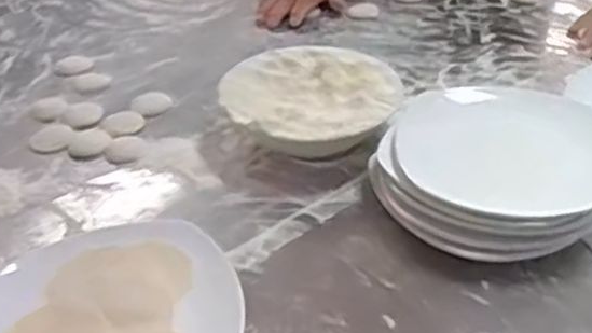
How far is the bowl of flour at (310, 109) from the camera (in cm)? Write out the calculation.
Endpoints: (217, 95), (405, 95)
True size ≈ 18.5 cm
Apparent size = 405 - 217 = 188 px
Focal length ≈ 750 px
Depth = focal length * true size / apparent size = 750 * 18.5 / 188 = 73.8 cm
